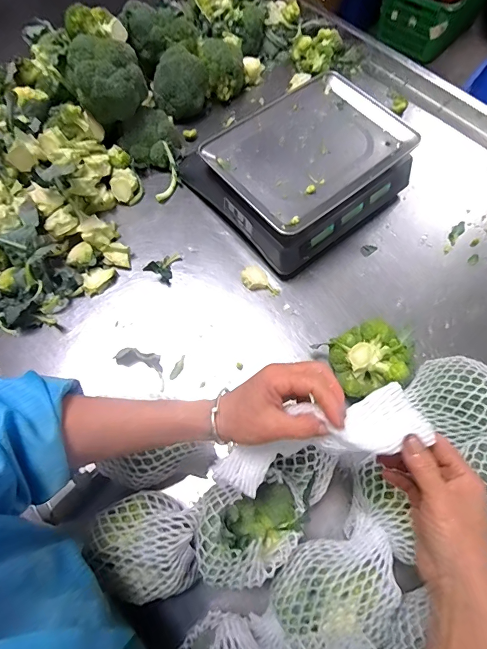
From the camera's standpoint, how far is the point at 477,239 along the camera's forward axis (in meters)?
0.70

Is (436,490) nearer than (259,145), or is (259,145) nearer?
(436,490)

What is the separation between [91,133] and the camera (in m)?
0.72

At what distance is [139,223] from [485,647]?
0.74 metres

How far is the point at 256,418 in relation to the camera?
0.33 meters

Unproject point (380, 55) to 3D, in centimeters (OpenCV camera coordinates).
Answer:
(31.5, -61.7, 87.1)

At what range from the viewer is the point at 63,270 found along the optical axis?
648mm

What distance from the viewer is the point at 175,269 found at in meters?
0.69

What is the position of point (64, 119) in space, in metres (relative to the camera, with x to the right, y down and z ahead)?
(-0.324, -0.372, 0.690)

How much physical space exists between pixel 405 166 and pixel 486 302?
0.28 metres

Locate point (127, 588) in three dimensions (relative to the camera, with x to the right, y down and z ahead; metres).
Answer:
(-0.129, 0.293, 0.422)

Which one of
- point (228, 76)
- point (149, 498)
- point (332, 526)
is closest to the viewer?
point (149, 498)

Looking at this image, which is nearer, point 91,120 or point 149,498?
point 149,498

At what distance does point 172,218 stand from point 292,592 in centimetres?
63.1

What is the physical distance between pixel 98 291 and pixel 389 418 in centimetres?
52.0

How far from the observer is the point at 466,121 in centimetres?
82.1

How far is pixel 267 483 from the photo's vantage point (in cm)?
44.0

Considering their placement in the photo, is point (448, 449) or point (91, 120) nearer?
point (448, 449)

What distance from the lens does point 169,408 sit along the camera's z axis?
36.5 cm

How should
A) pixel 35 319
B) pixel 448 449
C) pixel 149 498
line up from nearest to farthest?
pixel 448 449
pixel 149 498
pixel 35 319

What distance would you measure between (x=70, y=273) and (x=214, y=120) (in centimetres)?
48.6

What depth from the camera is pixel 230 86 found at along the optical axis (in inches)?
32.74

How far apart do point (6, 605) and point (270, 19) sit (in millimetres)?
1134
